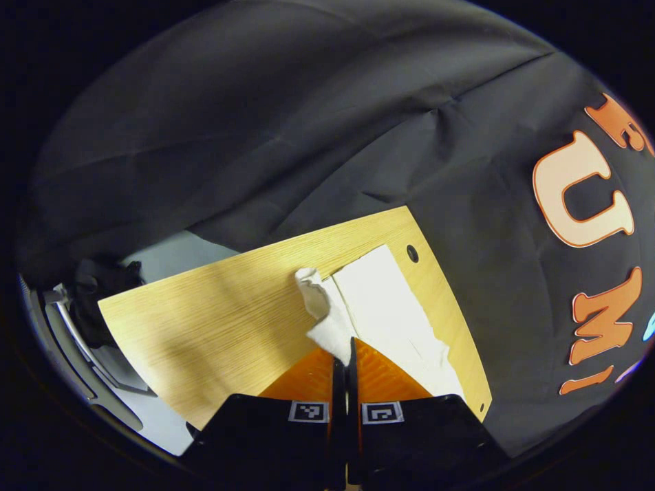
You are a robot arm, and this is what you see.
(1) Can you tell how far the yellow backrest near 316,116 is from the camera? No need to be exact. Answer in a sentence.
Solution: This image doesn't seem to have a yellow backrest in it.
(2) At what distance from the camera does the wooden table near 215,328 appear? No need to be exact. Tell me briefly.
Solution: Approximately 8 in.
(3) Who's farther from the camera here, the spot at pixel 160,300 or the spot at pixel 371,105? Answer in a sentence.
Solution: The spot at pixel 371,105 is further away.
